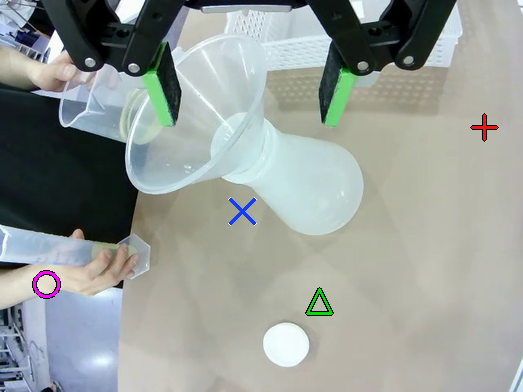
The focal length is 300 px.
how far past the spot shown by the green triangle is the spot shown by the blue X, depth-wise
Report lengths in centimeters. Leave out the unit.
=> 6.8
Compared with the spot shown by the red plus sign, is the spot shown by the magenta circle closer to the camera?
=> no
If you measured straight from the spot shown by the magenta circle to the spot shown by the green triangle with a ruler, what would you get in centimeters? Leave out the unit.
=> 38.1
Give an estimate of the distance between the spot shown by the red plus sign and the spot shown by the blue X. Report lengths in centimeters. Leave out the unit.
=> 30.7
